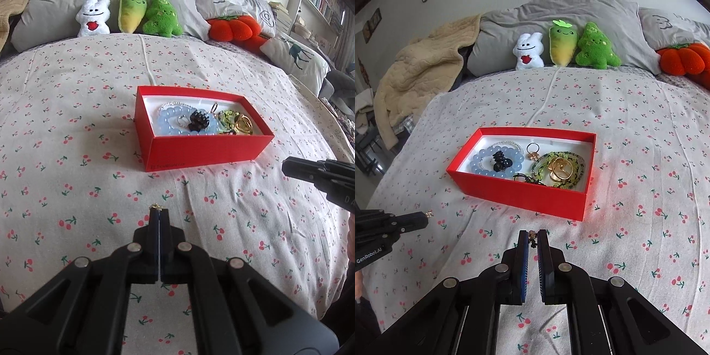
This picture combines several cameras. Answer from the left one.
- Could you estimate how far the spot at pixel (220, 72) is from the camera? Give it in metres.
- It's 0.382 metres away.
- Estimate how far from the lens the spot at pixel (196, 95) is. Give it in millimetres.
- Roughly 219 millimetres from the viewpoint.
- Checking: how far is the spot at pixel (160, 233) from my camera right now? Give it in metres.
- That's 0.091 metres.
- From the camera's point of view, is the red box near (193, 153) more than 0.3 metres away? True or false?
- False.
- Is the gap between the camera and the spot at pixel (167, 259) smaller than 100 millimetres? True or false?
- True.
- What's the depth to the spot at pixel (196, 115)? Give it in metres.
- It's roughly 0.185 metres from the lens.
